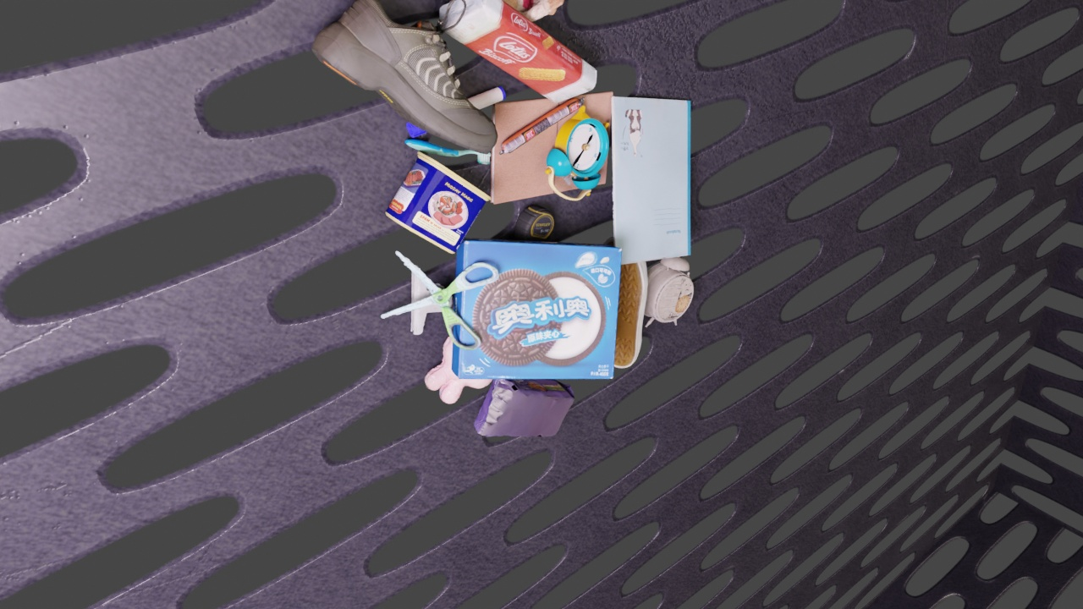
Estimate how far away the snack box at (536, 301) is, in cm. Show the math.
Edge pixels: (456, 308), (618, 308)
True span ≈ 23.4 cm
Apparent span = 618 - 456 = 162 px
Focal length ≈ 780 px
Depth = focal length · true span / apparent span = 780 · 23.4 / 162 = 112.7 cm
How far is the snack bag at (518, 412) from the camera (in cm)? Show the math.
Edge pixels: (480, 407), (571, 407)
True span ≈ 14.6 cm
Apparent span = 571 - 480 = 91 px
Depth = focal length · true span / apparent span = 780 · 14.6 / 91 = 125.1 cm
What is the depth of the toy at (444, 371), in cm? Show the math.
Edge pixels: (444, 341), (488, 385)
True span ≈ 9.4 cm
Apparent span = √((488 - 444)² + (385 - 341)²) = 62 px
Depth = focal length · true span / apparent span = 780 · 9.4 / 62 = 118.3 cm
